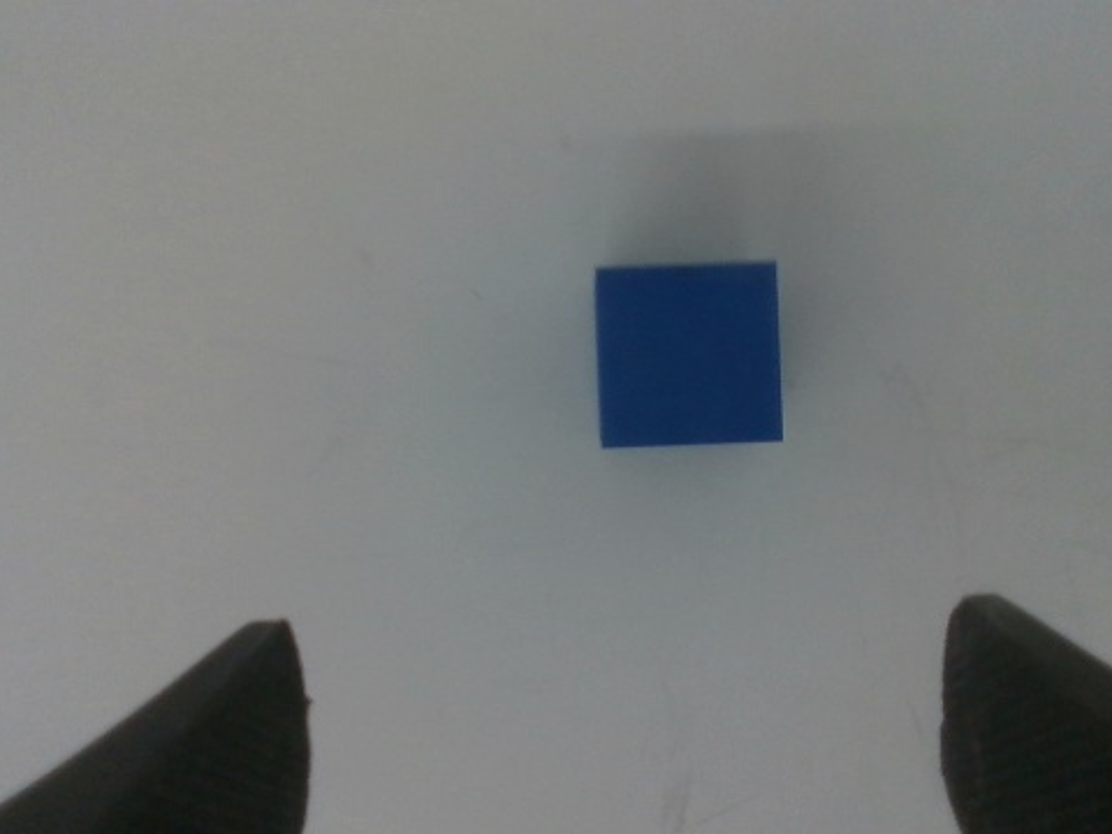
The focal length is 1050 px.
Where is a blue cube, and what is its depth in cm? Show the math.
Position in the image: (684, 316)
Opposite edges: (597, 358), (778, 351)
Size in the image = √((778 - 597)² + (358 - 351)²) = 181 px
True size ≈ 4.8 cm
Distance from the camera = focal length × true size / size in the image = 1050 × 4.8 / 181 = 27.8 cm
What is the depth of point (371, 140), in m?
0.330
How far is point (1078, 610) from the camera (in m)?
0.337
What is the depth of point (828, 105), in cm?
33.5
